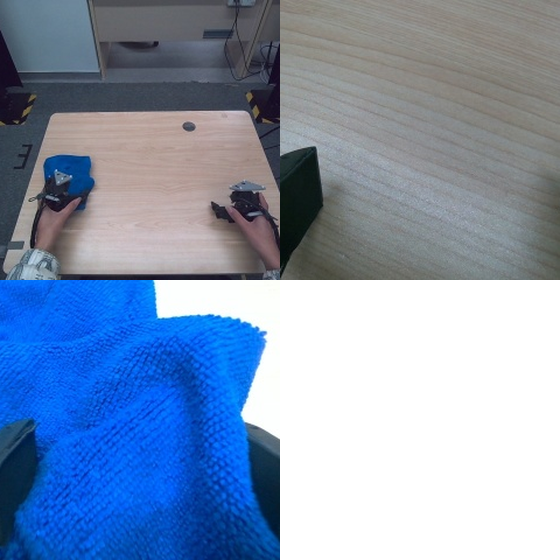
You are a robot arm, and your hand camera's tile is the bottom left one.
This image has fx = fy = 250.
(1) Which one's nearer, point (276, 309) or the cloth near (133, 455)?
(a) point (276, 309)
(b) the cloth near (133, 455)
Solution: (b) the cloth near (133, 455)
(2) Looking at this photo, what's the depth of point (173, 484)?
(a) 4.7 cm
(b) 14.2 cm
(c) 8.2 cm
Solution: (c) 8.2 cm
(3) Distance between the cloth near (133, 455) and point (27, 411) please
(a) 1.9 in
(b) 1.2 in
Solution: (a) 1.9 in
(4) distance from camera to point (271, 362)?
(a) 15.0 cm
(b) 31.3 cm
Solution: (a) 15.0 cm
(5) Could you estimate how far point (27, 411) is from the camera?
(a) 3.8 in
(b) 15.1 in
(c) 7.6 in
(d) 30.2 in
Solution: (a) 3.8 in
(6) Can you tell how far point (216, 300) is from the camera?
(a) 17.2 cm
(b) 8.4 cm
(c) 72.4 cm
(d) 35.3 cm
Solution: (a) 17.2 cm
